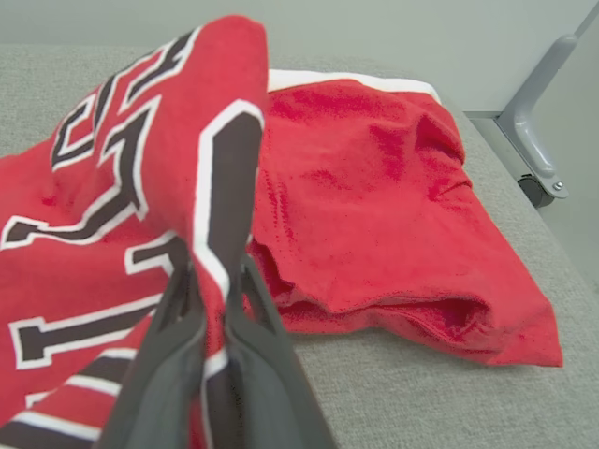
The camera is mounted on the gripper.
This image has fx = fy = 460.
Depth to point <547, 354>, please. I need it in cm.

Around 23.7 centimeters

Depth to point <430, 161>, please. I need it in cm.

Around 26.2 centimeters

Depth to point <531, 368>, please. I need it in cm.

Around 25.5 centimeters

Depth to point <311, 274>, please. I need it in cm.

Around 19.3 centimeters

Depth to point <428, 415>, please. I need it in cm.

Around 22.3 centimeters

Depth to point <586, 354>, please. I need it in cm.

Around 27.0 centimeters

